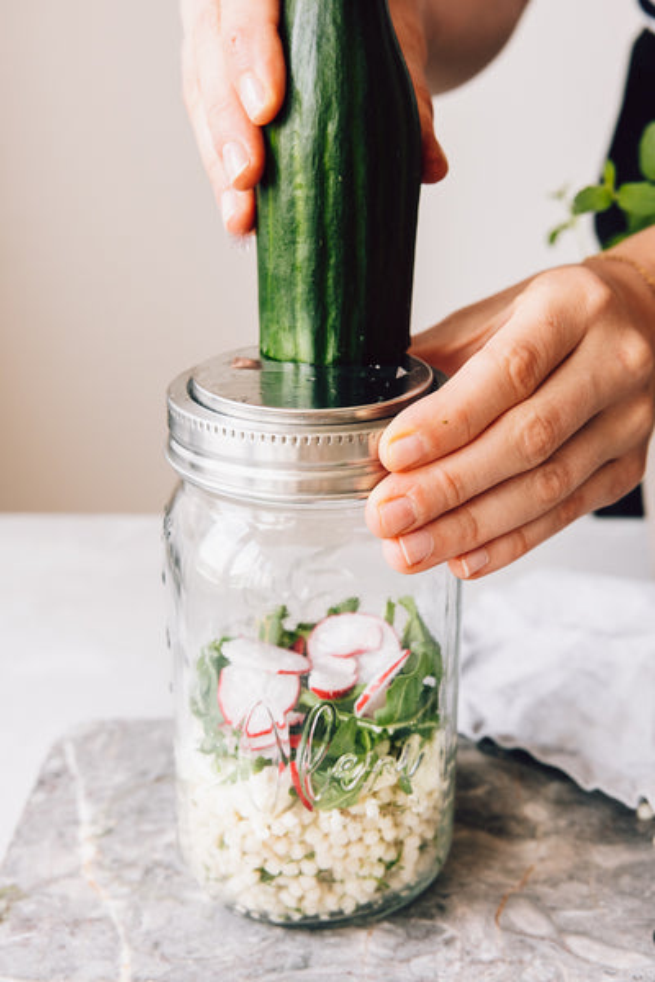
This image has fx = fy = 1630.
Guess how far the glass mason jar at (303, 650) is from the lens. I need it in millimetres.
The camera is 535 mm from the glass mason jar at (303, 650).

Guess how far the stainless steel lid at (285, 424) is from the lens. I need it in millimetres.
The camera is 499 mm from the stainless steel lid at (285, 424).

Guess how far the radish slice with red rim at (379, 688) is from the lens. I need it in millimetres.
The camera is 532 mm from the radish slice with red rim at (379, 688).

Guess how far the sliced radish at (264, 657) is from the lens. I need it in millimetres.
The camera is 531 mm from the sliced radish at (264, 657).

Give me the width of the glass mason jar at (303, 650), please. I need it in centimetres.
9.3 cm or so.

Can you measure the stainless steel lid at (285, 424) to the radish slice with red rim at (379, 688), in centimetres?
Best guess: 9.6 cm.

